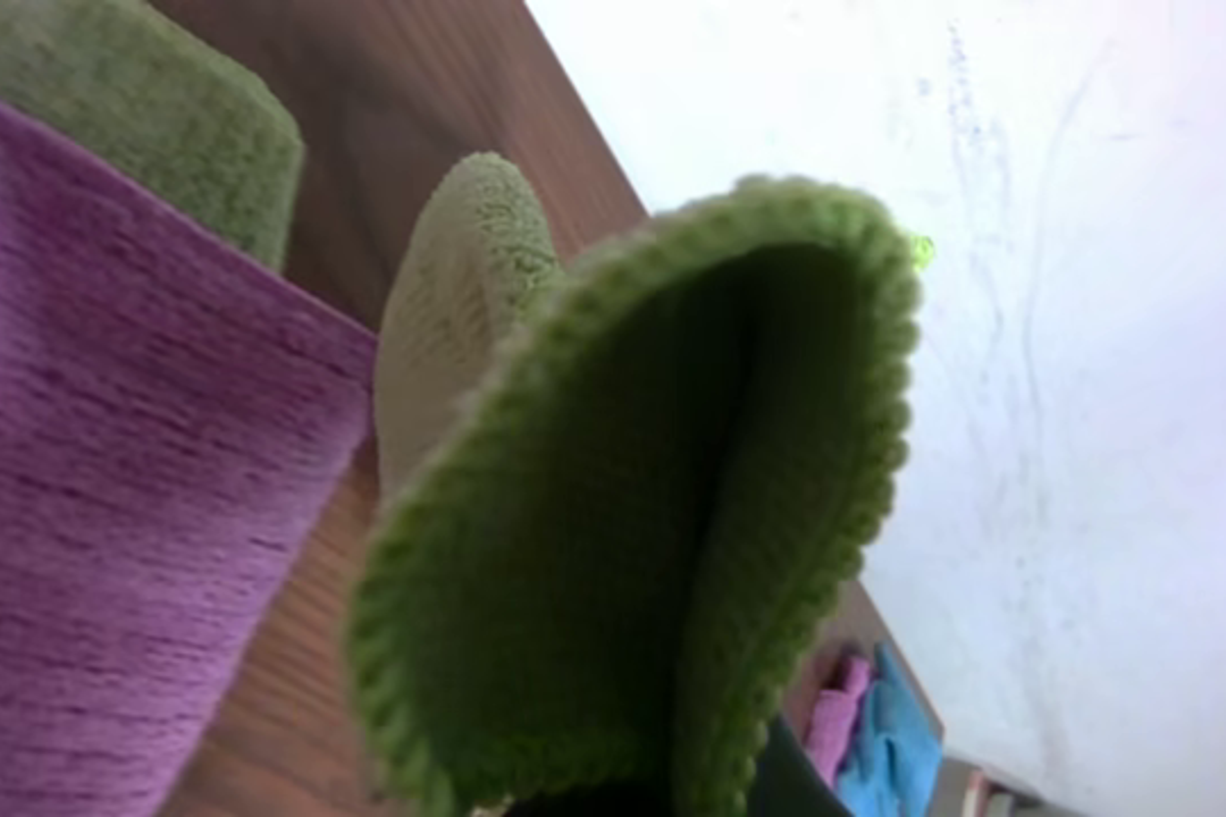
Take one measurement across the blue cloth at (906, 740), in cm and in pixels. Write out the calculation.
Actual size: about 7.3 cm
Opposite edges: (857, 726), (940, 751)
Apparent size = sqrt((940 - 857)^2 + (751 - 726)^2) = 87 px
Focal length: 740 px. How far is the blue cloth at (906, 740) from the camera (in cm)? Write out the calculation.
Depth = focal length * actual size / apparent size = 740 * 7.3 / 87 = 62.1 cm
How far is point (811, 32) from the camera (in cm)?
29.9
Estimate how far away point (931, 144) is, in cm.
32.8
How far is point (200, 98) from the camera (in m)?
0.165
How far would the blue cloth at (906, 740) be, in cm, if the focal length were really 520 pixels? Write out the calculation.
Depth = focal length * actual size / apparent size = 520 * 7.3 / 87 = 43.6 cm
